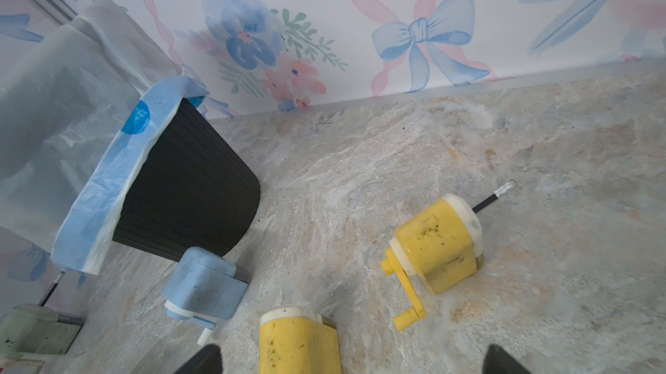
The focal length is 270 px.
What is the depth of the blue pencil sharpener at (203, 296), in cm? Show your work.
Real size: about 8.7 cm
Edge pixels: (170, 277), (233, 314)
Apparent size = sqrt((233 - 170)^2 + (314 - 277)^2) = 73 px
Depth = focal length * real size / apparent size = 270 * 8.7 / 73 = 32.2 cm
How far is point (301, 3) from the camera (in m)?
0.408
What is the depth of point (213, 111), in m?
0.694
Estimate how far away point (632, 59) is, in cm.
31.5
